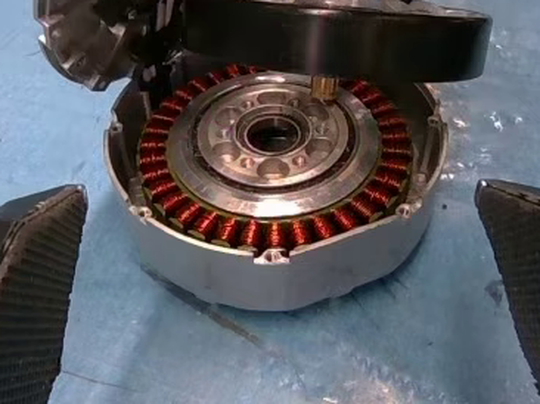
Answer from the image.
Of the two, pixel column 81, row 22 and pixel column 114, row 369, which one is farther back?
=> Pixel column 114, row 369.
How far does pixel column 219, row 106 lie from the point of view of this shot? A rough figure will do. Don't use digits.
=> Sixteen centimetres.
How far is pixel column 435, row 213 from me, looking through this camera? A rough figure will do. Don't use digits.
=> Eighteen centimetres.
